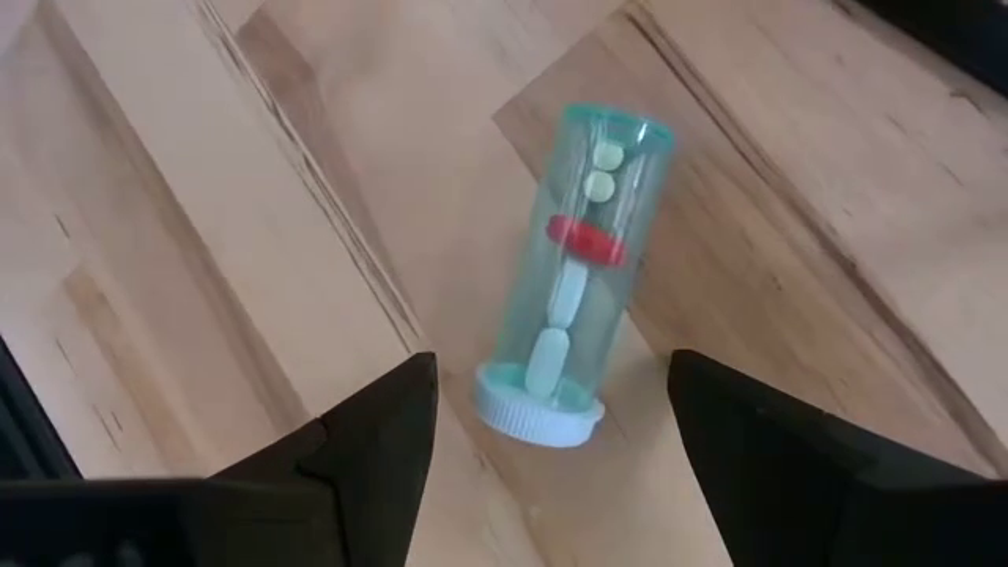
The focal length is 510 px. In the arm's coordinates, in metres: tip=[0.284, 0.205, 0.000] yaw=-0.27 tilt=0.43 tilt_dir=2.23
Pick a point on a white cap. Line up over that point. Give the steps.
White cap: pixel (541, 413)
Going straight down, the gripper lands at: (563, 369)
Offset right in the picture ≈ -0.001 m
Offset up in the picture ≈ -0.004 m
Picture right, in the arm's axes = (cos(yaw), sin(yaw)) = (cos(-0.27), sin(-0.27)) = (0.964, -0.267)
Picture up, in the arm's axes = (-sin(yaw), cos(yaw)) = (0.267, 0.964)
Move = offset right × picture right + offset up × picture up = -0.001 × (0.964, -0.267) + (-0.004) × (0.267, 0.964) = (-0.002, -0.004) m
New position = tip + move = (0.284, 0.205) + (-0.002, -0.004) = (0.282, 0.201) m
Length of the move = √((-0.002)² + (-0.004)²) = 0.004 m
Lined up to begin with (within 0.02 m)? 0.004 < 0.02, so yes
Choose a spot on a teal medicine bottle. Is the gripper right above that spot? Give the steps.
Teal medicine bottle: pixel (578, 284)
Going straight down, the gripper lands at: (563, 369)
Offset right in the picture ≈ 0.004 m
Offset up in the picture ≈ 0.019 m
Picture right, in the arm's axes = (cos(yaw), sin(yaw)) = (cos(-0.27), sin(-0.27)) = (0.964, -0.267)
Picture up, in the arm's axes = (-sin(yaw), cos(yaw)) = (0.267, 0.964)
Move = offset right × picture right + offset up × picture up = 0.004 × (0.964, -0.267) + 0.019 × (0.267, 0.964) = (0.009, 0.017) m
New position = tip + move = (0.284, 0.205) + (0.009, 0.017) = (0.293, 0.222) m
Length of the move = √(0.009² + 0.017²) = 0.019 m
Lined up (within 0.02 m)? 0.019 < 0.02, so yes
